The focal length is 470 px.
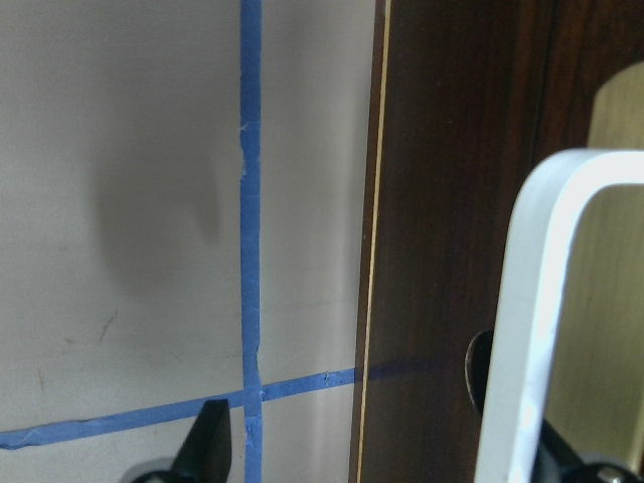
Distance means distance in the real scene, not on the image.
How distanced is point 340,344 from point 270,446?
7.3 centimetres

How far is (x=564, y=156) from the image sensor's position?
107 mm

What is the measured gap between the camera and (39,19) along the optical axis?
0.620ft

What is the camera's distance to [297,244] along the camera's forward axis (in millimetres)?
254

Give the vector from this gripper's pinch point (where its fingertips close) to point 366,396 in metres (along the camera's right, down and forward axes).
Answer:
(0.012, 0.033, 0.113)

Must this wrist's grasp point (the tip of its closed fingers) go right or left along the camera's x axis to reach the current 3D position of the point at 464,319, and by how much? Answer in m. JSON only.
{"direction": "right", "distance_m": 0.043}

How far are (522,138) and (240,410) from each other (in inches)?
8.03

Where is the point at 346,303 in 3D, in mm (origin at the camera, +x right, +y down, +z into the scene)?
(13, 35, 274)

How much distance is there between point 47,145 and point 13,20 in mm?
50

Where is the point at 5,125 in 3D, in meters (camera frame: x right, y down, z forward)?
(-0.132, -0.049, 0.193)

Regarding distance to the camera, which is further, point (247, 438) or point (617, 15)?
point (247, 438)

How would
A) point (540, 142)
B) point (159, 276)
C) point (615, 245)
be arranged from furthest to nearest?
1. point (159, 276)
2. point (540, 142)
3. point (615, 245)

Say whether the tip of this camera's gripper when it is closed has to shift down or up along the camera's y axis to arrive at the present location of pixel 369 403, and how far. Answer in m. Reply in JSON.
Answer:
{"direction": "down", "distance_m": 0.035}

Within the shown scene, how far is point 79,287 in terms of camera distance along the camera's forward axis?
0.218 meters

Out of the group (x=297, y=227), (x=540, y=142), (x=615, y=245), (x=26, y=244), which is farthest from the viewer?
(x=297, y=227)

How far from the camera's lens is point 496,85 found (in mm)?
161

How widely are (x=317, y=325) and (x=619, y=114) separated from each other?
19.0cm

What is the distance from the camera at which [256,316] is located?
10.01 inches

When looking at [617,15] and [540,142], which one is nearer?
[617,15]

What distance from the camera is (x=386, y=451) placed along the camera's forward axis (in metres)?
0.255

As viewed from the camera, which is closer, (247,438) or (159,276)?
(159,276)

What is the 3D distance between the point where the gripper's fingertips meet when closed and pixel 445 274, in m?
0.068

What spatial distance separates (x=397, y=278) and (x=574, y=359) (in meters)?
0.108

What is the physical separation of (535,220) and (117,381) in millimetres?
213

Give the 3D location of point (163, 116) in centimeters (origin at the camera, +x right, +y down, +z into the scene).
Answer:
(-7.4, -5.9, 21.5)

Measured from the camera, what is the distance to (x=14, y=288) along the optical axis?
8.18 inches

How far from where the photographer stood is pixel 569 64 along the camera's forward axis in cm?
13.4
